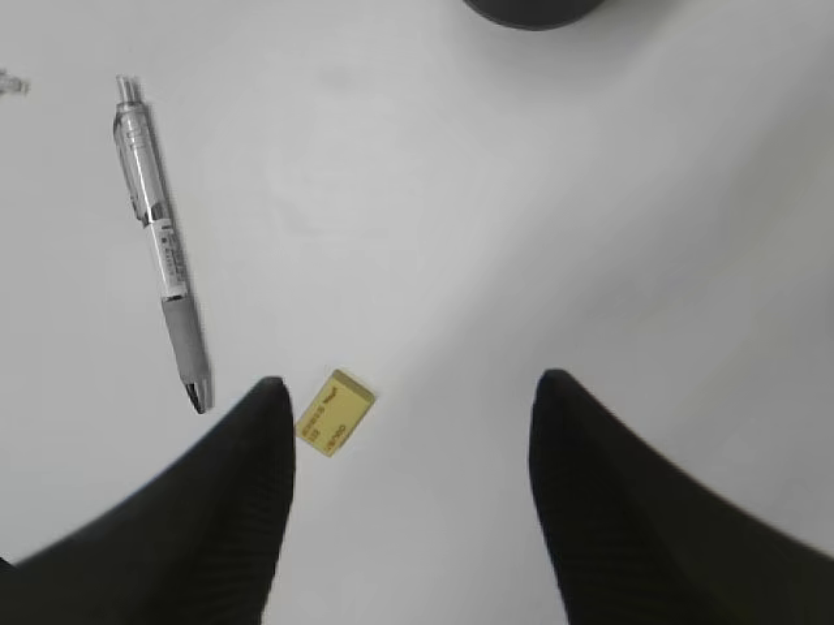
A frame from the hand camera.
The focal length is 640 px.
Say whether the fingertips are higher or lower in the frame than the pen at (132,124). lower
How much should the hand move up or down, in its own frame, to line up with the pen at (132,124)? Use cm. 2.5 cm up
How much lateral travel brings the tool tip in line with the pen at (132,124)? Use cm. 11.3 cm to the left
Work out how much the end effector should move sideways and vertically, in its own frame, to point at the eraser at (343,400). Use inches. 1.1 in to the left, 3.4 in down
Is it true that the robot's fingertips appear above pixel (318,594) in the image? yes
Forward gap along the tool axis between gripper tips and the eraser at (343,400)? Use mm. 134 mm
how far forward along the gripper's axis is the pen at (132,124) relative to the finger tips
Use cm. 17.5 cm
